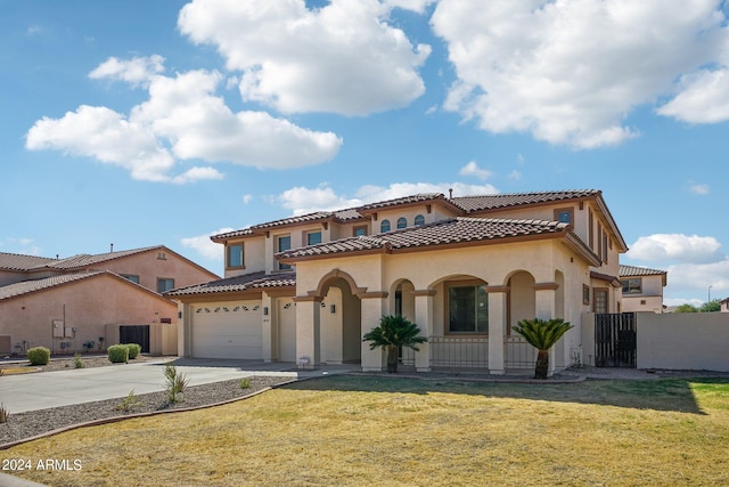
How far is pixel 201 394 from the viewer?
14742 millimetres

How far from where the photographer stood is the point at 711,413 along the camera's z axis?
11.0 metres

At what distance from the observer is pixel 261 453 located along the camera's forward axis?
8.66m

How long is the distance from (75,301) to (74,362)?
491 inches

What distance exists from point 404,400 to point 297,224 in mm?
17303

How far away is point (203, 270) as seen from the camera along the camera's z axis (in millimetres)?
48781

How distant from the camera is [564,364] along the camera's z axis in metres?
18.9

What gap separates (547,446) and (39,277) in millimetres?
43216

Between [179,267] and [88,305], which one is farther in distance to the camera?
[179,267]

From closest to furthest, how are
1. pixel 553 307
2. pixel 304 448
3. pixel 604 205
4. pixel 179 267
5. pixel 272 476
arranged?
1. pixel 272 476
2. pixel 304 448
3. pixel 553 307
4. pixel 604 205
5. pixel 179 267

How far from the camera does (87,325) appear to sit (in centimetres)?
3709

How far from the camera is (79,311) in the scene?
36.8 metres

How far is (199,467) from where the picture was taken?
26.3ft

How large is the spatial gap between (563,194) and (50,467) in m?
21.0

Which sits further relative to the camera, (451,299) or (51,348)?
(51,348)

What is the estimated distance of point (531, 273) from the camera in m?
17.2

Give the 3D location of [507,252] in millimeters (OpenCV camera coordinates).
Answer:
(4174, 266, 17562)

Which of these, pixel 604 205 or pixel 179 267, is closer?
pixel 604 205

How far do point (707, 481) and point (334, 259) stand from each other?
48.5ft

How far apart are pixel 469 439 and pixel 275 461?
2896 millimetres

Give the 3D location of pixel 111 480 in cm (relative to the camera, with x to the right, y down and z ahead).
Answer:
(-318, 297, 754)

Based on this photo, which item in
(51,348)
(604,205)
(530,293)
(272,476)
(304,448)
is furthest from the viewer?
(51,348)

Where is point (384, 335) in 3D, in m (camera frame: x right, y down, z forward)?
(0.61, 2.83, 18.42)
